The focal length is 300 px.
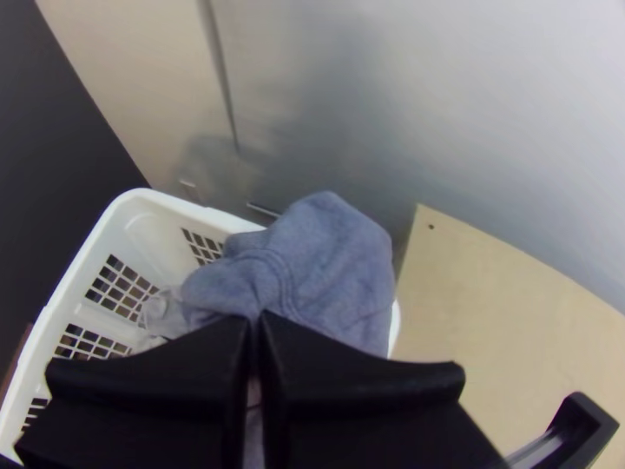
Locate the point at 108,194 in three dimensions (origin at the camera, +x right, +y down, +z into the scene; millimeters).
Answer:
(-740, -156, 911)

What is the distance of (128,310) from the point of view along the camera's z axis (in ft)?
1.419

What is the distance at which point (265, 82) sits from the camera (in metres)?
0.467

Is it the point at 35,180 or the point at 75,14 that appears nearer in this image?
the point at 75,14

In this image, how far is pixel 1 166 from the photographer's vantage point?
46.7 cm

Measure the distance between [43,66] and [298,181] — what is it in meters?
0.793

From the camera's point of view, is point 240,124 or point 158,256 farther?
point 240,124

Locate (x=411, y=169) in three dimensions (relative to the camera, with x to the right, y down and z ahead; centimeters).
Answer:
(17.8, -11.3, 50.5)

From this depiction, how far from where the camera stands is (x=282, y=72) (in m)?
0.439

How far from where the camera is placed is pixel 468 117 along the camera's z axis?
0.372m

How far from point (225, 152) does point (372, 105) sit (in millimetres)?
400

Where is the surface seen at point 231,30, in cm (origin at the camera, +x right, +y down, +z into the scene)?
(-11.4, -33.2, 39.1)

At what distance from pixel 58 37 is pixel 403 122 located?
0.897 metres

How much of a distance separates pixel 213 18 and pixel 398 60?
29.4cm

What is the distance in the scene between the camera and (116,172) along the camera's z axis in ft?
2.979

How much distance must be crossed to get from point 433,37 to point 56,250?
3.844 feet

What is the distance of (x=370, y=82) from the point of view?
39.9 cm

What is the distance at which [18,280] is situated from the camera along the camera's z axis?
0.618 metres

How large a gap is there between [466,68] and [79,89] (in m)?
0.969

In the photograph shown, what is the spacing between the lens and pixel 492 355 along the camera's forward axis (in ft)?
0.942

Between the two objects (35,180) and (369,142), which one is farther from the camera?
(35,180)
